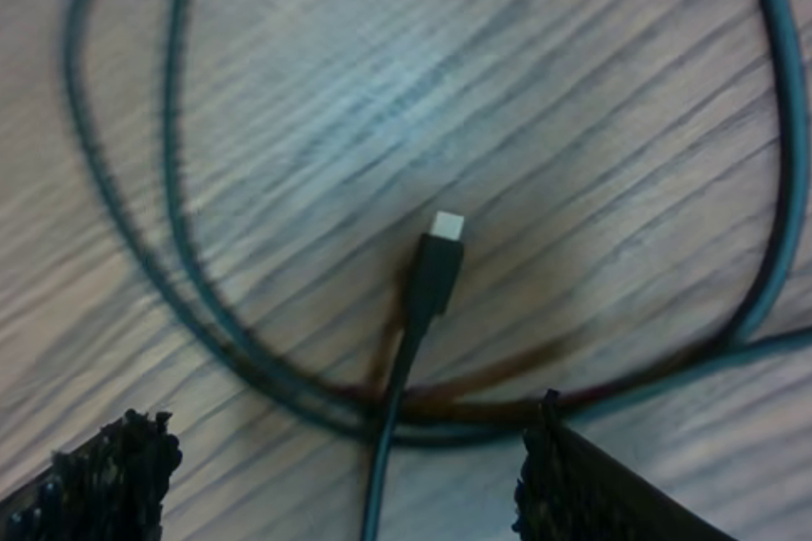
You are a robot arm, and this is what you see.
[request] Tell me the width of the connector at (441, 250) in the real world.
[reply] 1.3 cm
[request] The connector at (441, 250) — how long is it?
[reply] 3.2 cm
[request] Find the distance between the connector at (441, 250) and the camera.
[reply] 14.7 cm
